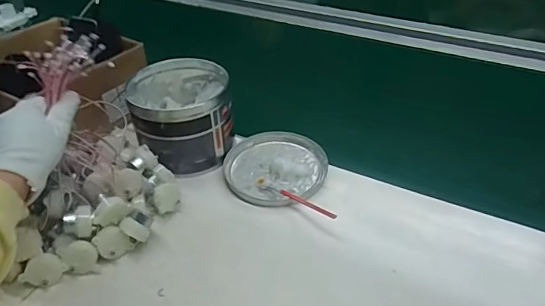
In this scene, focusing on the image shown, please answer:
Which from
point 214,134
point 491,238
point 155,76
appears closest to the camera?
point 491,238

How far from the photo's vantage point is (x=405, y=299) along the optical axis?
40.6cm

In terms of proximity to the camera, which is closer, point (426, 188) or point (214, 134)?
point (214, 134)

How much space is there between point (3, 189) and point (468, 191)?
876 mm

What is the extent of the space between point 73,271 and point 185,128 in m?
0.198

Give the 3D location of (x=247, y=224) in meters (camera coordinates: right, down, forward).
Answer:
(-0.028, 0.080, 0.484)

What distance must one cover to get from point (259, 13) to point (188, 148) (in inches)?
22.60

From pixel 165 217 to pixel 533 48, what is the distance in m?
0.791

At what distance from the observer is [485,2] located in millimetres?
1217

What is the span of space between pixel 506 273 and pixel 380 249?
0.118 meters

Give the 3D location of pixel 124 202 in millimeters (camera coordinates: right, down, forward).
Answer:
(-156, 52, 459)

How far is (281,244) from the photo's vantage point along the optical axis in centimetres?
45.9

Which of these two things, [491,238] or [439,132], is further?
[439,132]

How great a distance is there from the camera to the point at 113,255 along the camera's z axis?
0.446 metres

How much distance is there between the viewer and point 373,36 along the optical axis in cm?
91.9

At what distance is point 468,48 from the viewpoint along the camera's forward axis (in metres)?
0.885

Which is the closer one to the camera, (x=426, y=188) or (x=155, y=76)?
(x=155, y=76)

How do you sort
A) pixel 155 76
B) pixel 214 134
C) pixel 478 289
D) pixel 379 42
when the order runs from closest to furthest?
pixel 478 289 < pixel 214 134 < pixel 155 76 < pixel 379 42

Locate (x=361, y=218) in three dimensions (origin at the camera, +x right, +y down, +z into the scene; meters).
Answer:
(0.098, 0.073, 0.482)

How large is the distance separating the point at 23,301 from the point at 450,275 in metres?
0.409

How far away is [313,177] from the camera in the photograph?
1.784ft

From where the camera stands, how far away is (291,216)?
49.0 cm

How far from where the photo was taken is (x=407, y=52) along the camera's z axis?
91.0 cm
